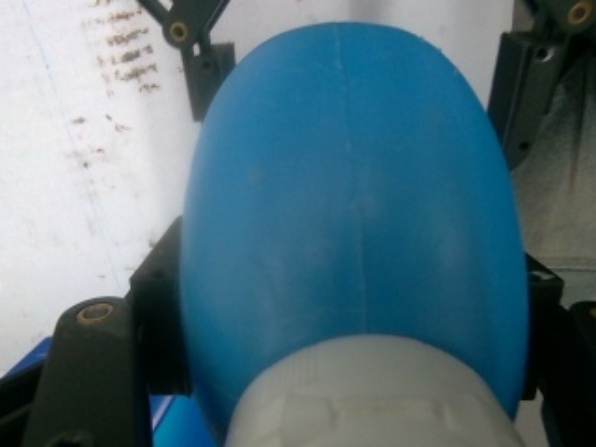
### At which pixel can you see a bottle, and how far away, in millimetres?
(349, 215), 67mm

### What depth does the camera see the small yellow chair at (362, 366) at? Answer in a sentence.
I can't tell, because I don't see any small yellow chair.

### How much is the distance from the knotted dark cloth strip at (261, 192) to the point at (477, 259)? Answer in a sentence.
I can't find the knotted dark cloth strip in this picture.

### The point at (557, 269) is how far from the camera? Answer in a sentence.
I'd say 379mm.

